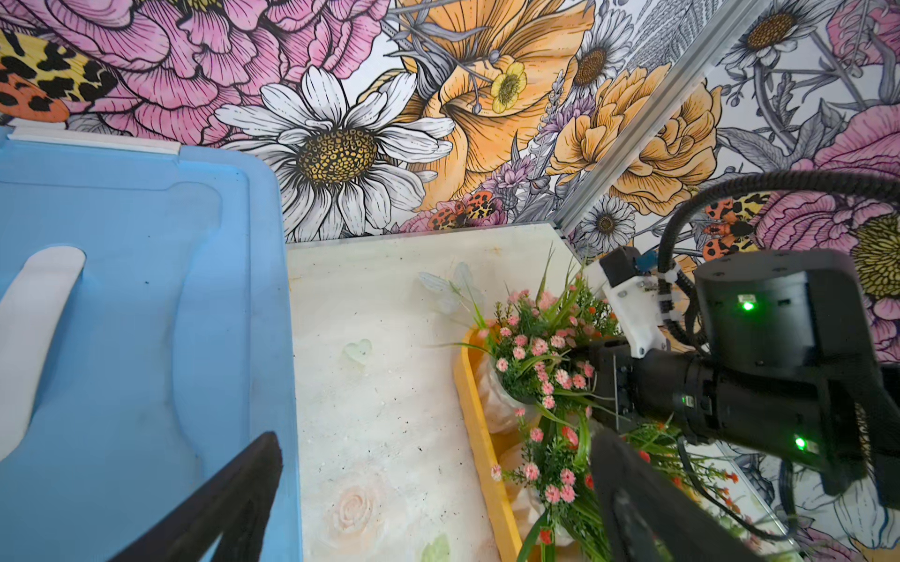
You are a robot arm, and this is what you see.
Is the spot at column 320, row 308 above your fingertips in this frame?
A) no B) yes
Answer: B
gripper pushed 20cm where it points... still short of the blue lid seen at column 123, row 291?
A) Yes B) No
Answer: B
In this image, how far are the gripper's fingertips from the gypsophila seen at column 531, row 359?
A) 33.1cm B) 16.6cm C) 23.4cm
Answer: C
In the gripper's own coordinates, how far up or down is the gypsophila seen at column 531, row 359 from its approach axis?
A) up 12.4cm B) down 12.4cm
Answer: B
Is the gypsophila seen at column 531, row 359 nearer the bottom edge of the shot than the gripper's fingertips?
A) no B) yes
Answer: A
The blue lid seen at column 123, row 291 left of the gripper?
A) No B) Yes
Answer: B
